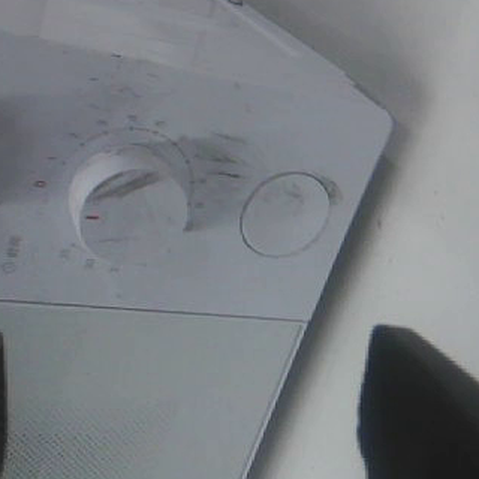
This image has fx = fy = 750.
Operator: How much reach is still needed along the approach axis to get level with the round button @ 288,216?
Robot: 151mm
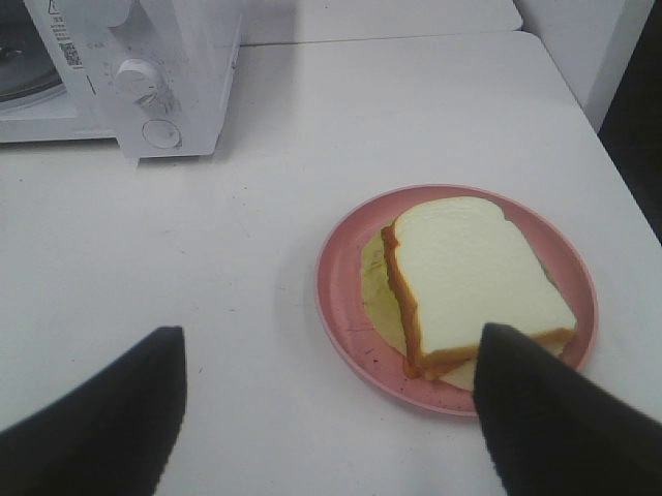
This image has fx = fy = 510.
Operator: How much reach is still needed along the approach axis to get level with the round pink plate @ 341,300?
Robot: 266mm
